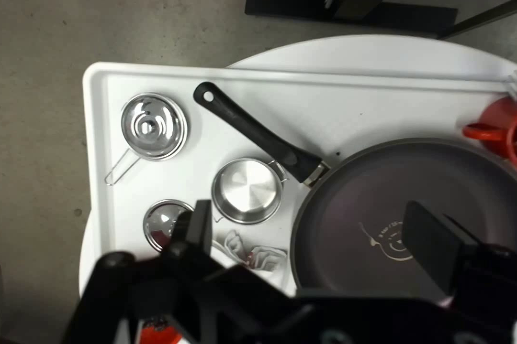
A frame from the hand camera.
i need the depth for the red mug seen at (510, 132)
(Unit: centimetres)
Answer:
The red mug seen at (510, 132) sits about 36.7 centimetres away.
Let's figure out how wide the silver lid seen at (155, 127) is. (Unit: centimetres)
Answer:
Just about 9.6 centimetres.
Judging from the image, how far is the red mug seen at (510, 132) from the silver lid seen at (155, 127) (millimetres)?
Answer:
Around 421 millimetres.
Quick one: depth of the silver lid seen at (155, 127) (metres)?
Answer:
It's roughly 0.494 metres from the lens.
